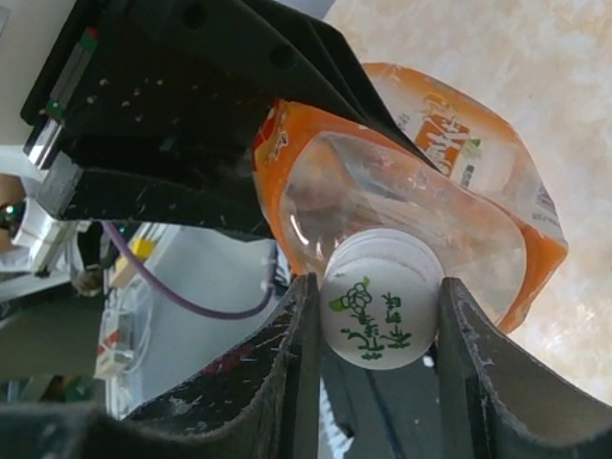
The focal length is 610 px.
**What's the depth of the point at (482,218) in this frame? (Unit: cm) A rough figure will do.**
18 centimeters.

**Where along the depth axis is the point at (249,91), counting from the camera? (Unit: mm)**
221 millimeters.

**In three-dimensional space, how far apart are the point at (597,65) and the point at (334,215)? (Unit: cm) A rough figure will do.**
29 centimeters.

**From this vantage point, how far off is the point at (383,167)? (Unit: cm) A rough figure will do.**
18 centimeters.

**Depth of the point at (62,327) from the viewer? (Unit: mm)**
2135 millimeters.

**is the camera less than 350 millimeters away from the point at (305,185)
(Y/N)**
Y.

